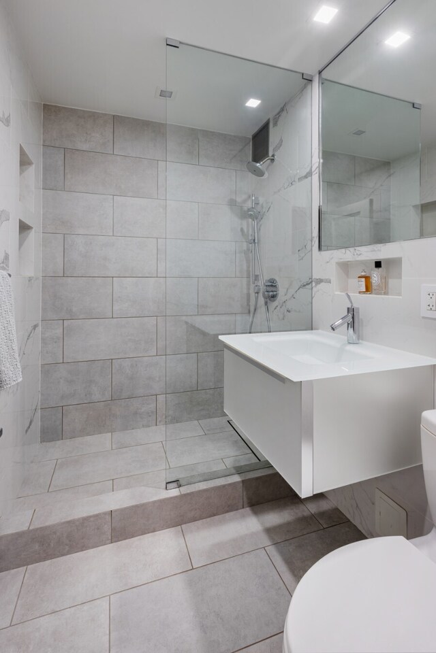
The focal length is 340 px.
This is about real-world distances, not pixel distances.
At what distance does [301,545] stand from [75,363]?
1.82 m

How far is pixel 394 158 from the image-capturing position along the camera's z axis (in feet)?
4.75

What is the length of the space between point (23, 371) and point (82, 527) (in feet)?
2.91

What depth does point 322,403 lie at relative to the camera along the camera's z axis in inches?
42.3

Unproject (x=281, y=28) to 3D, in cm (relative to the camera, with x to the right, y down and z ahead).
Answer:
(30, -141, 162)

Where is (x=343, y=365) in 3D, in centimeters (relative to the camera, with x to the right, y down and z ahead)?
(43, 14, 119)

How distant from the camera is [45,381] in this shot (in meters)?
2.40

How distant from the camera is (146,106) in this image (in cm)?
232

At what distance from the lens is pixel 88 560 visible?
1.50 m

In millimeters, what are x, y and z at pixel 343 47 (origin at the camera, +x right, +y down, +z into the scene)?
(634, -1408, 1729)

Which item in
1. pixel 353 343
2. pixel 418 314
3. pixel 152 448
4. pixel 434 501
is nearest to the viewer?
pixel 434 501

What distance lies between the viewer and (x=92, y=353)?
8.18 ft

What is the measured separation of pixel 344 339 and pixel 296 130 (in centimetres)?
120

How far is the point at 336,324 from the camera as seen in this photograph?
154 cm

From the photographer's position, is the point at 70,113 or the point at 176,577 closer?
the point at 176,577

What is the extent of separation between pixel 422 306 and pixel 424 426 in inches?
20.1

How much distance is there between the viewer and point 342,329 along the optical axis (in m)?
1.79

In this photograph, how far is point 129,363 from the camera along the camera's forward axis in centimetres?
257

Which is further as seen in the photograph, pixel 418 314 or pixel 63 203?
pixel 63 203

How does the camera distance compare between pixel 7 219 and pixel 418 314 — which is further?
pixel 7 219

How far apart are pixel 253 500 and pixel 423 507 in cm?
80

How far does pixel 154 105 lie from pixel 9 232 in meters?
1.37

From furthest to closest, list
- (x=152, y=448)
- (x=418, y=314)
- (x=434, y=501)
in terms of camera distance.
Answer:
(x=152, y=448)
(x=418, y=314)
(x=434, y=501)
